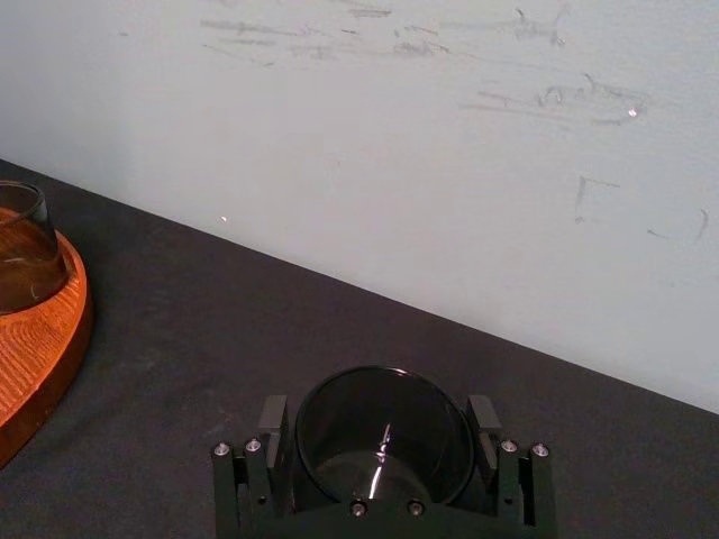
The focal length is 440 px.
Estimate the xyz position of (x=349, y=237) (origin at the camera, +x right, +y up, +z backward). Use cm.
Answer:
(-0.9, 3.0, -34.2)

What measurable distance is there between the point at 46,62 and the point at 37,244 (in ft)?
0.70

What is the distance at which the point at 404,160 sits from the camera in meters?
0.29

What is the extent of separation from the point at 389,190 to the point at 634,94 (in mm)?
152

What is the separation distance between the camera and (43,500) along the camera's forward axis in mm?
190

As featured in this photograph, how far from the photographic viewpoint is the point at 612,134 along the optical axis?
0.24 m

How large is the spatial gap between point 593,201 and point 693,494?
0.17 m

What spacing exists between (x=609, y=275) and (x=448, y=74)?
0.523 ft

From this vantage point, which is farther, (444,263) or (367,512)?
(444,263)

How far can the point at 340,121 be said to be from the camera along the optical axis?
0.984 ft

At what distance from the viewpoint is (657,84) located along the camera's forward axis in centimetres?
22.2

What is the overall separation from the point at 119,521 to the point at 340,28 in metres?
0.28

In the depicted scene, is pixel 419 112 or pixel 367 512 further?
pixel 419 112

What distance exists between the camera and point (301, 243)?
36.3 cm

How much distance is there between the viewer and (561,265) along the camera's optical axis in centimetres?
28.7

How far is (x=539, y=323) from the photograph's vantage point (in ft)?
1.03

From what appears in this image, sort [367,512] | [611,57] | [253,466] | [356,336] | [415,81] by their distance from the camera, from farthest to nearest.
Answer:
[356,336] → [415,81] → [611,57] → [253,466] → [367,512]

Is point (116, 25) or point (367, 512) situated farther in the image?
point (116, 25)

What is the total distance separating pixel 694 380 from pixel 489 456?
22.2cm

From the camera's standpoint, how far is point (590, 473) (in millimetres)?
236

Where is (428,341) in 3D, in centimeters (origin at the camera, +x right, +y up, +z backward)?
(4.7, -4.6, -31.3)

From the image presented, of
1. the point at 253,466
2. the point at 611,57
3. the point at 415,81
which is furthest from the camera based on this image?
the point at 415,81

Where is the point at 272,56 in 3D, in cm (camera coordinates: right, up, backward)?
(-6.0, 14.8, -29.6)
